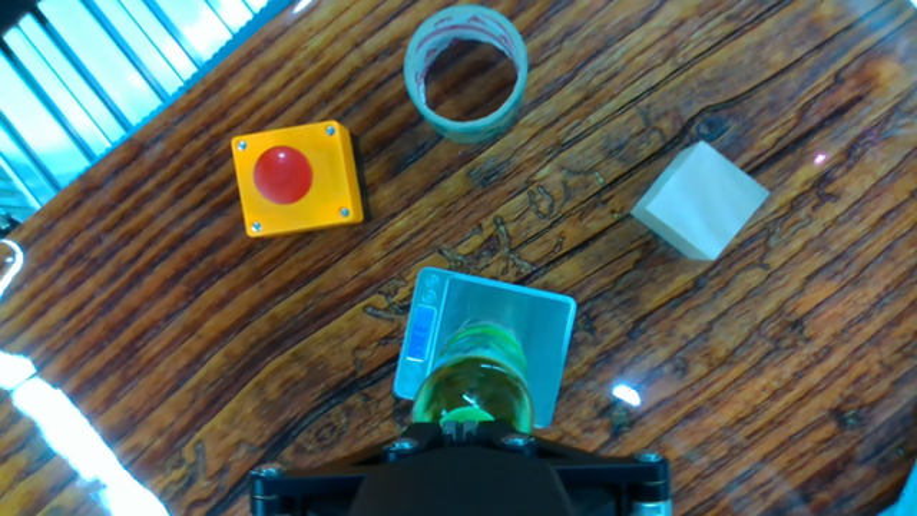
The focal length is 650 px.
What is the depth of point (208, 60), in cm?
52.5
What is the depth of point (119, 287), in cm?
53.0
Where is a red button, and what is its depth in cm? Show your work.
Location: (281, 165)
Endpoints: (282, 146), (282, 204)
Size in the image = 204 − 146 = 58 px
Physical size ≈ 3.8 cm
Depth = focal length × physical size / size in the image = 650 × 3.8 / 58 = 42.6 cm
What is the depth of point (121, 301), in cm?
53.0
